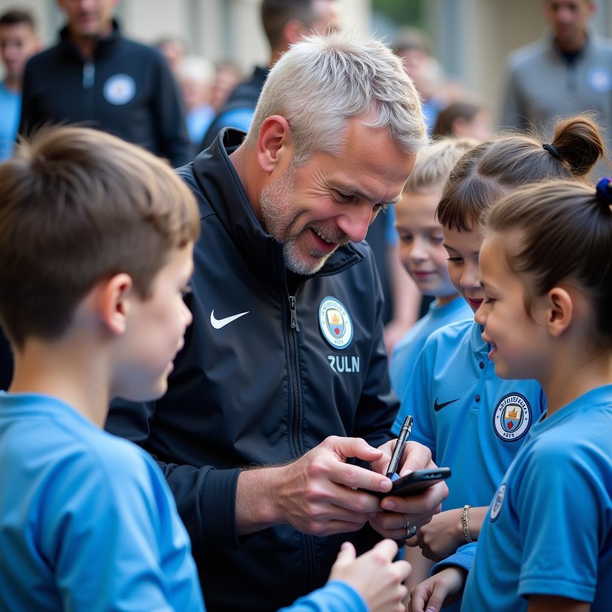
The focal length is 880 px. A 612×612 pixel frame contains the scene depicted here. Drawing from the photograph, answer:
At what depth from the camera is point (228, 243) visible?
226 centimetres

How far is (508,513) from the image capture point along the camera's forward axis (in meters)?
1.62

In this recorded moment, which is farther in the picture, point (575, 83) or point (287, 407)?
point (575, 83)

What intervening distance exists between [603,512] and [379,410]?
1096 mm

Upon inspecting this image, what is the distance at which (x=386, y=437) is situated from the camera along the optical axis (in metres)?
2.51

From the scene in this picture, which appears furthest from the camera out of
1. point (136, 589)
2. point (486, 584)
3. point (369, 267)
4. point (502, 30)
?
point (502, 30)

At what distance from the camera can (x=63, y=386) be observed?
1.39 meters

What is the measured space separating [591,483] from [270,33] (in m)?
3.61

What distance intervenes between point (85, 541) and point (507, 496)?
2.58 feet

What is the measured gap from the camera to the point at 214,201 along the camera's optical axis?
229 centimetres

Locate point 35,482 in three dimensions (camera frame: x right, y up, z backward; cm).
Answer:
(-39, -26, -128)

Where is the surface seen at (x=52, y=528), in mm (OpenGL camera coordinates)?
(-364, -320, -1265)

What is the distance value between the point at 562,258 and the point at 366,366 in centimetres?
96

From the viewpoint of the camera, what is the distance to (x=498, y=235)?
1746 millimetres

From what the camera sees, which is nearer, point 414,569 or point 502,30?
point 414,569

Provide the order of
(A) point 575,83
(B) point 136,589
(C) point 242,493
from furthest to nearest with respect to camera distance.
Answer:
1. (A) point 575,83
2. (C) point 242,493
3. (B) point 136,589

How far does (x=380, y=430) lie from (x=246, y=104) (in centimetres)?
200

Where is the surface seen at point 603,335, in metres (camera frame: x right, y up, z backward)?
(0.56, -0.06, -1.67)

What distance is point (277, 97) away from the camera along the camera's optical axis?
90.4 inches

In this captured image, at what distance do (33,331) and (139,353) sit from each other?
0.17 metres

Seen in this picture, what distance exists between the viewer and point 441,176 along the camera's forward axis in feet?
9.64

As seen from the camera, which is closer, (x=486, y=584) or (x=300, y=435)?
(x=486, y=584)

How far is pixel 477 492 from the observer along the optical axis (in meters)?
2.14
